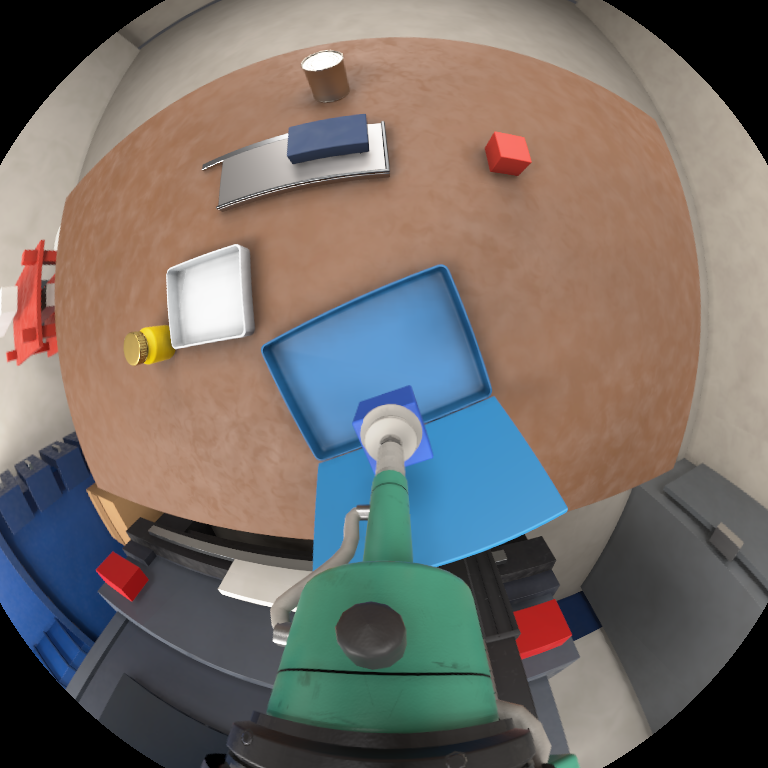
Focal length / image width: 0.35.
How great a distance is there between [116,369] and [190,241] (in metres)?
0.335

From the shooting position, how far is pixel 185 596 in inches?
28.91

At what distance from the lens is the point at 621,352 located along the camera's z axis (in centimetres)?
33.6

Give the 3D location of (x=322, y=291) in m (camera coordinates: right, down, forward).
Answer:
(-0.081, -0.122, 0.332)

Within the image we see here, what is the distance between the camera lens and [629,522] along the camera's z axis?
49.96 inches

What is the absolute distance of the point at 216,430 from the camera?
0.388 meters

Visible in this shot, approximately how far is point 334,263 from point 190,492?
532 mm

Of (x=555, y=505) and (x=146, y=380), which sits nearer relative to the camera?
(x=555, y=505)

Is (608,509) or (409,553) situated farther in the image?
(608,509)

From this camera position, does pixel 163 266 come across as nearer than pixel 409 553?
No

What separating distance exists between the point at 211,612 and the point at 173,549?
42.4cm

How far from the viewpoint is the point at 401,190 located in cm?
29.4

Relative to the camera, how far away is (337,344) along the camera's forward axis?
346mm

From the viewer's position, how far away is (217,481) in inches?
16.36

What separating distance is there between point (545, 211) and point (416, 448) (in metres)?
0.389

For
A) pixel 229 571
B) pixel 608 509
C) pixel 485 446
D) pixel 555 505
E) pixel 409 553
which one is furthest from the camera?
pixel 608 509

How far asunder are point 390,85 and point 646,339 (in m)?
0.641

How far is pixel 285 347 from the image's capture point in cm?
34.8

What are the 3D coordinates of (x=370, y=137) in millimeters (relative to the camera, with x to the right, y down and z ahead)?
(-19, -344, 259)

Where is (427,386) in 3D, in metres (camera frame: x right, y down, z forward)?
(0.059, 0.003, 0.357)

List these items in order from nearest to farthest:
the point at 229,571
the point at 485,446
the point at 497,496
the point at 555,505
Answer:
the point at 555,505 → the point at 497,496 → the point at 485,446 → the point at 229,571

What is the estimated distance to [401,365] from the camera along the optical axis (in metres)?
0.351

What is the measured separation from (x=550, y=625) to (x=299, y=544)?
1.467 meters
